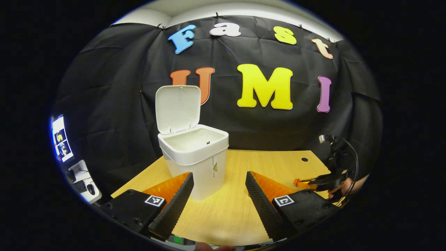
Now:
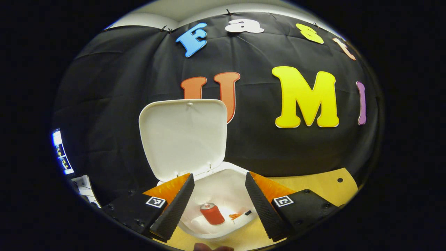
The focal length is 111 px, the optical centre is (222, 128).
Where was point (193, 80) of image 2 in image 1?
[180, 72]
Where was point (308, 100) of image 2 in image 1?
[263, 88]
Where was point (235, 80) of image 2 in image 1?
[211, 73]
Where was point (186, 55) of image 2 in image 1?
[176, 52]
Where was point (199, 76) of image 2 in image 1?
[184, 69]
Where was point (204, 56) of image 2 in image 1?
[189, 54]
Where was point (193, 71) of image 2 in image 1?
[180, 65]
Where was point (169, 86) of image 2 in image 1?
[160, 76]
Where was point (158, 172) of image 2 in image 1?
[162, 124]
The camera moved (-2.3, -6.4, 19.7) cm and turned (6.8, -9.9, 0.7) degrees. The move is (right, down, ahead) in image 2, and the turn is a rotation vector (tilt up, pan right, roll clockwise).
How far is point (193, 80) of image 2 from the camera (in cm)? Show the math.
In image 1: (180, 72)
Lens distortion: too large to triangulate
Estimated depth ≈ 50.4 cm
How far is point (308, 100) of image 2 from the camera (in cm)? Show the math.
In image 1: (263, 88)
Lens distortion: too large to triangulate
Estimated depth ≈ 34.7 cm
